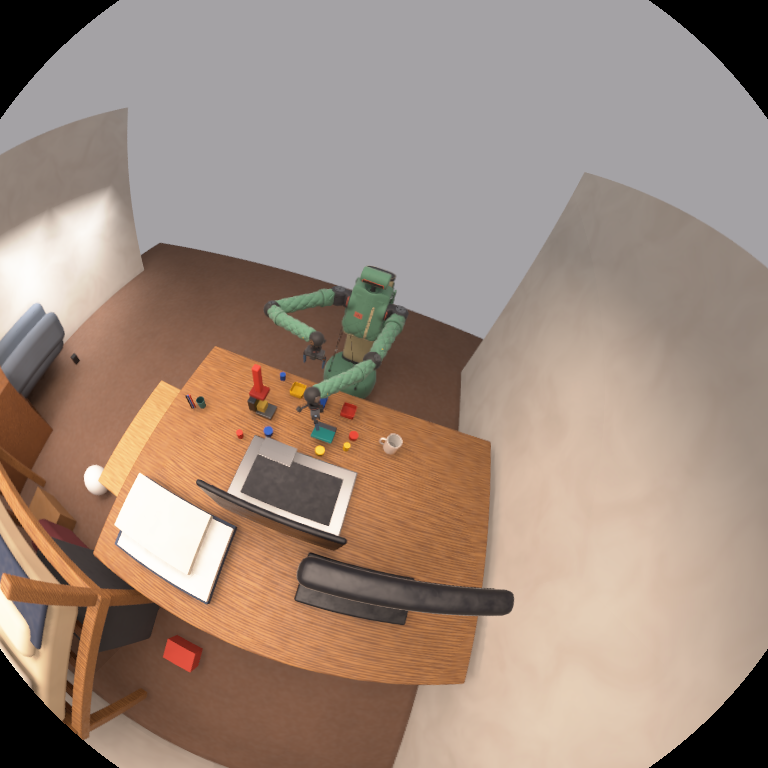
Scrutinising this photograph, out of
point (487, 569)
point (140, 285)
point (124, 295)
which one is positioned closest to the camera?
point (487, 569)

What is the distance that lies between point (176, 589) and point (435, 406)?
2.80 metres

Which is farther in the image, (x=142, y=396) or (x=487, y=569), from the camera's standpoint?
(x=142, y=396)

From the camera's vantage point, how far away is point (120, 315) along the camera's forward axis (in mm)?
2532

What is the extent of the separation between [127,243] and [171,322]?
5.902 ft

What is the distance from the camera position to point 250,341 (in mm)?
2885

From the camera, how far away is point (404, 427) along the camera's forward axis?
1857 mm

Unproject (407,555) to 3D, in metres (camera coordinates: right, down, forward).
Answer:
(0.128, 0.937, 1.337)

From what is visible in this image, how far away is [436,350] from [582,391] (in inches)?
95.84

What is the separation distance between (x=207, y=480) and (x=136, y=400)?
5.632ft

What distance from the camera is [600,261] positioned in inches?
49.74

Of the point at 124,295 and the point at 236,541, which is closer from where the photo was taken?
the point at 236,541

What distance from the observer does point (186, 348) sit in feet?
8.46

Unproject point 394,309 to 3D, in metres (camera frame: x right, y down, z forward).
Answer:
(0.078, -0.550, 2.028)

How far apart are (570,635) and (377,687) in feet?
5.18

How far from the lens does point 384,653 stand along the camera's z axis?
3.137ft

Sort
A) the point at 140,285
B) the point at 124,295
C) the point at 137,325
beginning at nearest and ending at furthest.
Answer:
the point at 137,325 → the point at 124,295 → the point at 140,285

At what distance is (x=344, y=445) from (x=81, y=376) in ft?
10.84

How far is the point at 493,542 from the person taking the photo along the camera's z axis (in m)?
1.52

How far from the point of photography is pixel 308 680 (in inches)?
45.10

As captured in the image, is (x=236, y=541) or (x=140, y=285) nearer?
(x=236, y=541)

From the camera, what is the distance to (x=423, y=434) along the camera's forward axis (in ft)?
6.11

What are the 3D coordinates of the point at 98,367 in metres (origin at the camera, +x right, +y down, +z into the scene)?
(-3.291, -0.190, 2.038)
